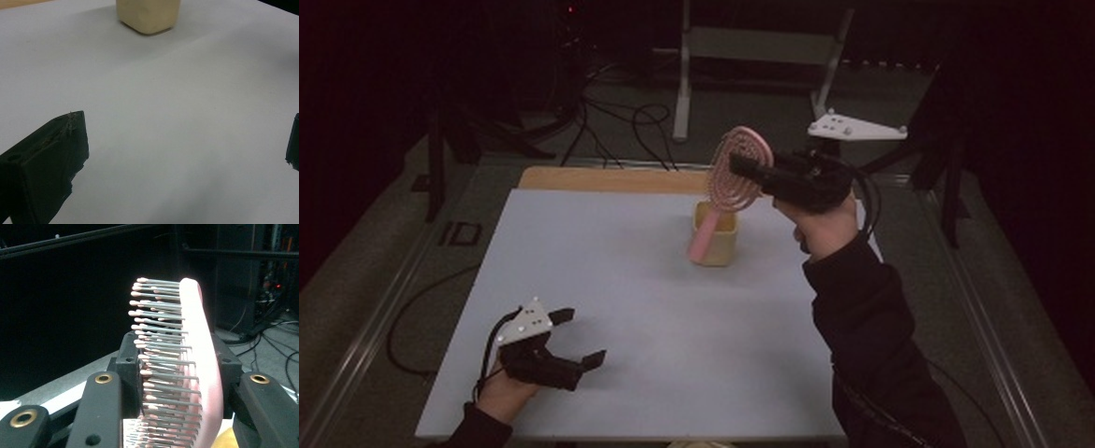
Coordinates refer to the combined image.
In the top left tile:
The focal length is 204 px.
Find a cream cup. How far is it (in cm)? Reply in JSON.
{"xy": [148, 16], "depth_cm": 29.1}
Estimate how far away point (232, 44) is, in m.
0.342
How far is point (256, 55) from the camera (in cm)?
32.9
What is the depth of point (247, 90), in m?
0.263
